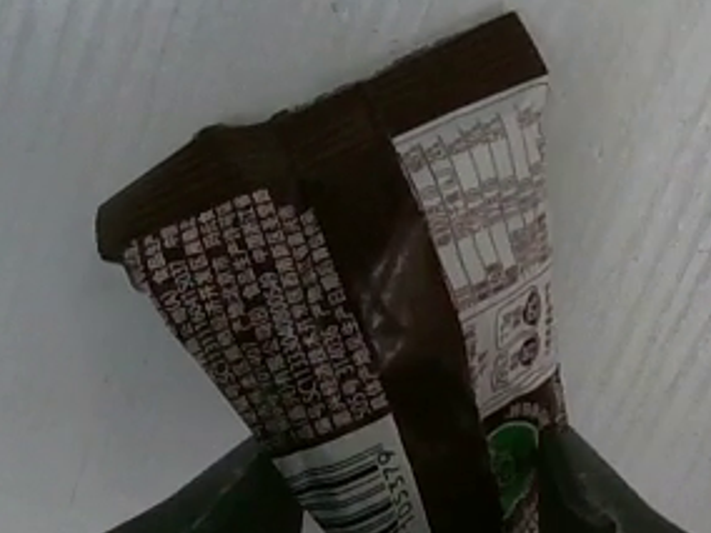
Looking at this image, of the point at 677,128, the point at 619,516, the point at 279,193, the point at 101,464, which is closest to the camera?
the point at 619,516

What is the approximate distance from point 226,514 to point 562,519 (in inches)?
1.37

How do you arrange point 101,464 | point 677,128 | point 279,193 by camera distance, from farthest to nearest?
point 101,464 > point 677,128 > point 279,193

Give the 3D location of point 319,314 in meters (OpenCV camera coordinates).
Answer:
(-0.004, 0.006, 0.120)

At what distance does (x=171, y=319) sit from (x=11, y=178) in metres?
0.042

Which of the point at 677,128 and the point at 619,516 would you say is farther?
the point at 677,128

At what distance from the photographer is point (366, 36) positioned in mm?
137

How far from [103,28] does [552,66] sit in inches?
2.42

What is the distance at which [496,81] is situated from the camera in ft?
0.410

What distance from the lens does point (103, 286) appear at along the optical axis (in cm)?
15.2

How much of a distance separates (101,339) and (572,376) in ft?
0.243

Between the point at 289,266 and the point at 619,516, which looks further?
the point at 289,266

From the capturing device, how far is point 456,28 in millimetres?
136

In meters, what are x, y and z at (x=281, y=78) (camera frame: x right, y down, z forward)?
(-0.010, -0.026, 0.140)

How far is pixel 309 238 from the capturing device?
4.69 inches

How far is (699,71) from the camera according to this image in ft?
0.447

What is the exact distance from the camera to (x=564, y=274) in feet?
0.486

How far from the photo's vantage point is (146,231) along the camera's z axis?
121 mm

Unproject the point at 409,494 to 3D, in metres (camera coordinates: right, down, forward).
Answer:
(0.007, 0.030, 0.129)

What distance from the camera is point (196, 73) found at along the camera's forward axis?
140 mm

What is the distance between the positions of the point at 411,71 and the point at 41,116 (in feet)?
0.175

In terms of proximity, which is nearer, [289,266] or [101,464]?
[289,266]
